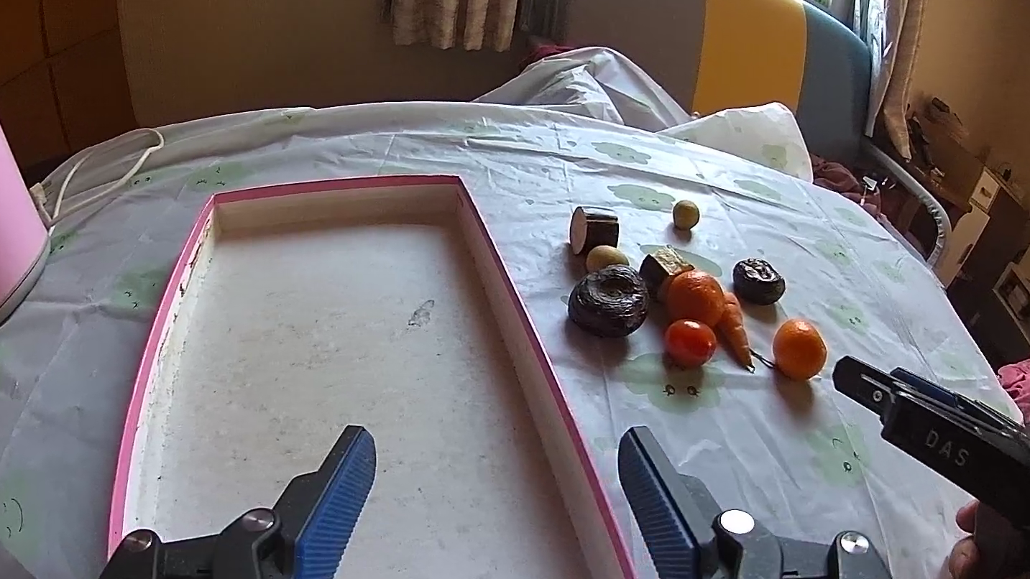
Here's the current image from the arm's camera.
Where should a robot be, left or right of the shallow pink-rimmed tray at pixel [315, 309], to pull it away from the side edge of the picture it's nearest?
Right.
If every pixel's x is replaced by image width minus x, does the dark wrinkled fruit at pixel [611, 299] then sit to the left or right of the orange at pixel [798, 348]?
Right.
